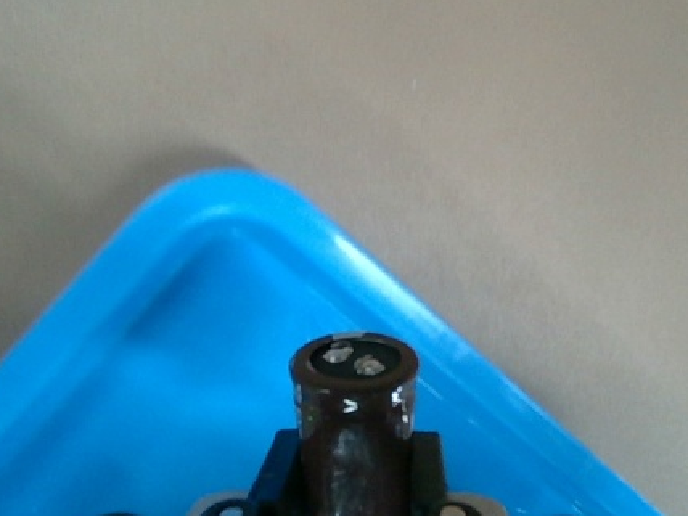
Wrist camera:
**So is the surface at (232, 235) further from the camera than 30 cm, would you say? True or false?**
False.

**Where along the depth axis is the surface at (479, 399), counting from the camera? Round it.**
About 23 cm.

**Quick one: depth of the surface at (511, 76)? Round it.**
About 24 cm.

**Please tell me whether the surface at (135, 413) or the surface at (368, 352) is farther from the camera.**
The surface at (135, 413).

